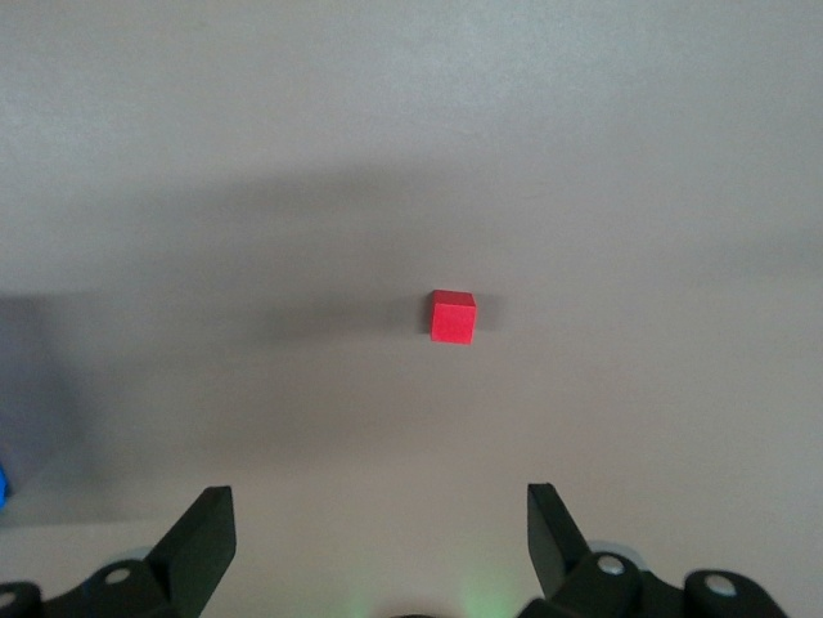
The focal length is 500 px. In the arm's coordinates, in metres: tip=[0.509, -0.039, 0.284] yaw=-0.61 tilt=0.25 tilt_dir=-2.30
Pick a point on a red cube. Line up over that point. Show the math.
Red cube: pixel (455, 309)
Going straight down, the gripper lands at: (408, 259)
Offset right in the picture ≈ 0.040 m
Offset up in the picture ≈ -0.035 m
Picture right, in the arm's axes = (cos(yaw), sin(yaw)) = (cos(-0.61), sin(-0.61)) = (0.820, -0.573)
Picture up, in the arm's axes = (-sin(yaw), cos(yaw)) = (0.573, 0.820)
Move = offset right × picture right + offset up × picture up = 0.040 × (0.820, -0.573) + (-0.035) × (0.573, 0.820) = (0.013, -0.052) m
New position = tip + move = (0.509, -0.039) + (0.013, -0.052) = (0.522, -0.091) m
Distance to move = √(0.013² + (-0.052)²) = 0.054 m
Lined up before the move (within 0.02 m)? 0.054 ≥ 0.02, so no
